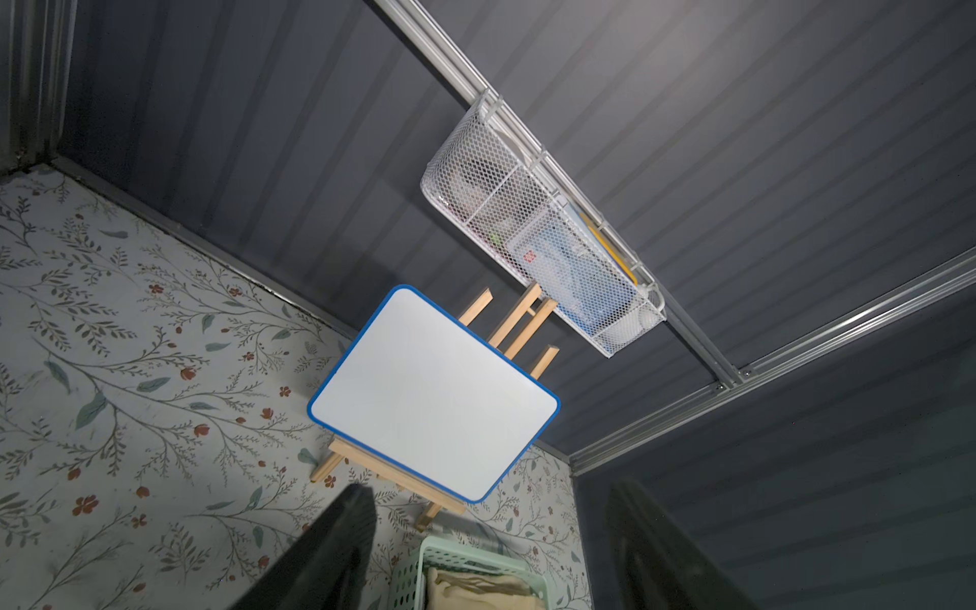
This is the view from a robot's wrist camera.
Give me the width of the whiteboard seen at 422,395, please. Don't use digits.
twenty-nine centimetres
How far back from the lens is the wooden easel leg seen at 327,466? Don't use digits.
forty-seven centimetres
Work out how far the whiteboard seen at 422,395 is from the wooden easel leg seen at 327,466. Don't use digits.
sixteen centimetres
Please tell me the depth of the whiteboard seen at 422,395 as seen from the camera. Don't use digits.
forty-seven centimetres
